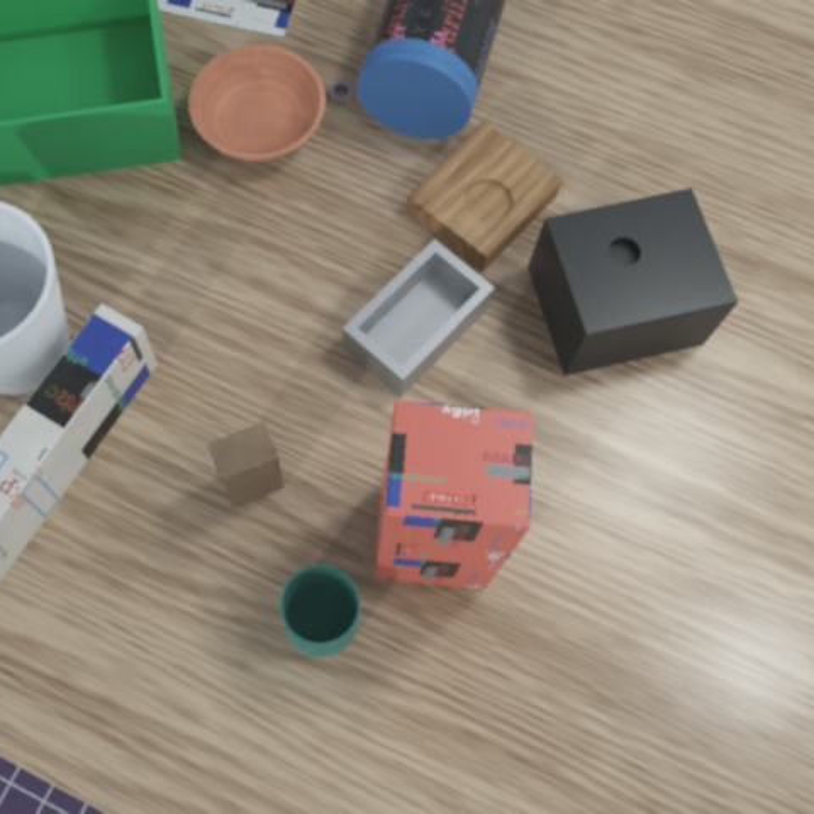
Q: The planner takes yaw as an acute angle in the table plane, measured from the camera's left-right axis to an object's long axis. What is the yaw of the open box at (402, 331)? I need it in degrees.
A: Around 48 degrees.
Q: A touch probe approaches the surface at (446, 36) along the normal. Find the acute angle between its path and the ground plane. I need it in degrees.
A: Around 72 degrees.
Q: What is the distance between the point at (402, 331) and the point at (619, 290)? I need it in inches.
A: Around 5 in.
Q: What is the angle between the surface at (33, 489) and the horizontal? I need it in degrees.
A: Around 89 degrees.
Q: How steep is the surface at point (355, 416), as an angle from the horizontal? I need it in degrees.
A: Around 0 degrees.
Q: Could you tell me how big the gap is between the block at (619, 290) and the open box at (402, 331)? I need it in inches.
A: Around 1 in.
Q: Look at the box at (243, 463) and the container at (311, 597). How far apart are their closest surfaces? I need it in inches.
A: Around 2 in.
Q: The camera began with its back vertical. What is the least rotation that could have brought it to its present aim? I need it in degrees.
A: Around 69 degrees.
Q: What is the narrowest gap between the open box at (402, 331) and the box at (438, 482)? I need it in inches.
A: Around 2 in.
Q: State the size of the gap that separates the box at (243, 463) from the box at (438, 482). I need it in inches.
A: Around 2 in.
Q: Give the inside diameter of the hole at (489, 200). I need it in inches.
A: Around 1 in.
